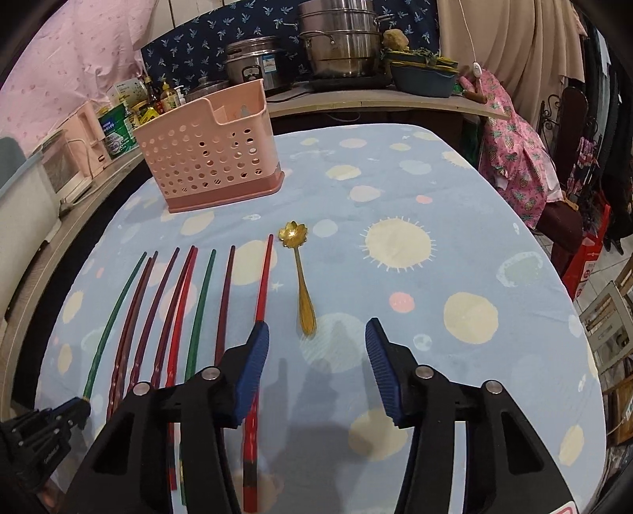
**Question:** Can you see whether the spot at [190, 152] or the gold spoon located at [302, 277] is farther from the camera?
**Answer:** spot at [190, 152]

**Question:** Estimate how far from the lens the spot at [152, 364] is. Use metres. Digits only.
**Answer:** 0.163

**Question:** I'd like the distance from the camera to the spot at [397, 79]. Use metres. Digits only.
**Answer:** 0.593

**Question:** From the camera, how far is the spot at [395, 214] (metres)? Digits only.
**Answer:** 0.239

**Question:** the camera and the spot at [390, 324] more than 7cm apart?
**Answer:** Yes

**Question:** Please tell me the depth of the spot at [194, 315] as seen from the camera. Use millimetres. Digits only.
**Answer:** 192

